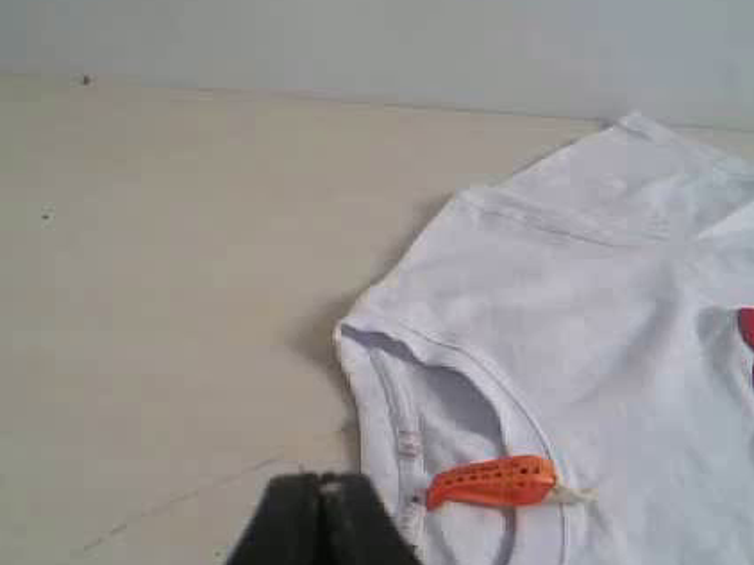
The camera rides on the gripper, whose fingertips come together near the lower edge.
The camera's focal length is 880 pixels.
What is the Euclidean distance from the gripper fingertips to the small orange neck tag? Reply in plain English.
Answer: 23.0 centimetres away.
